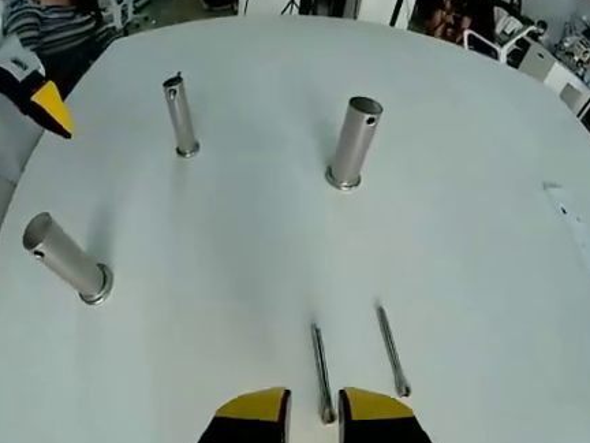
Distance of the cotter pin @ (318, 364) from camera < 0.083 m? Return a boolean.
false
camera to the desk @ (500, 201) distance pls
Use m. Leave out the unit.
0.218
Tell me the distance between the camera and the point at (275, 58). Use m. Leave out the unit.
0.318
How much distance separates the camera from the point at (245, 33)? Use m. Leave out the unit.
0.373
